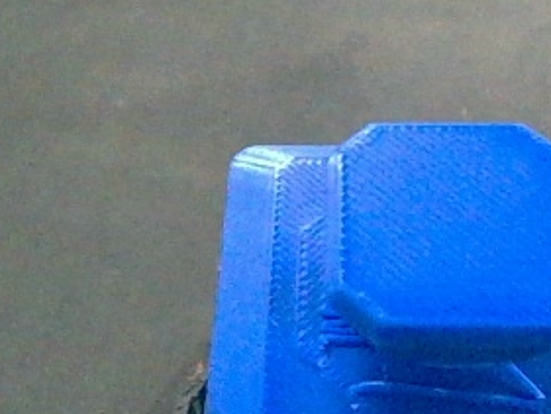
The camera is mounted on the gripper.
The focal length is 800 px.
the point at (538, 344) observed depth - 64 mm
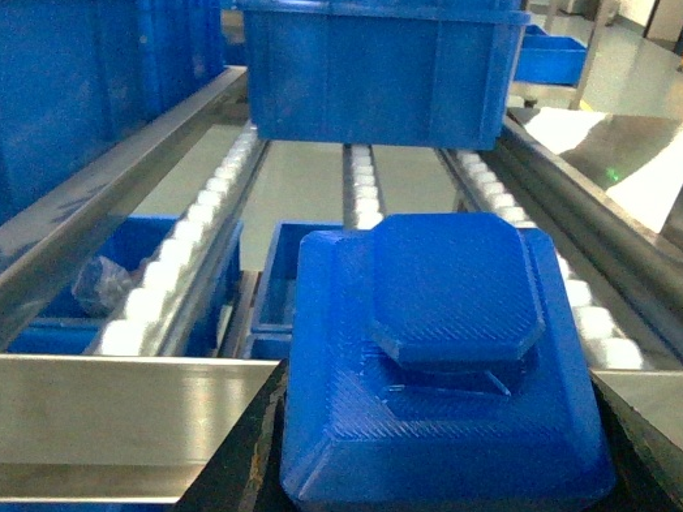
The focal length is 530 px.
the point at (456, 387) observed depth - 67 mm
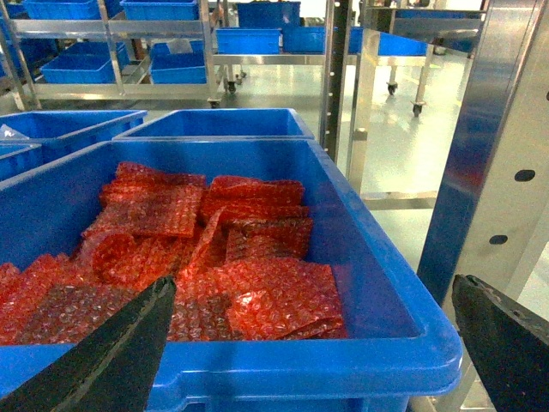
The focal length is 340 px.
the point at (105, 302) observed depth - 275 mm
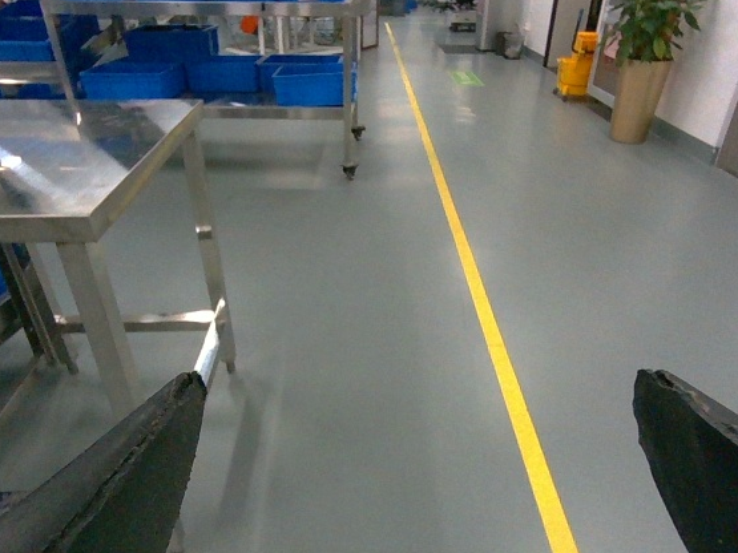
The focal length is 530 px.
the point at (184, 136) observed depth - 1046 mm
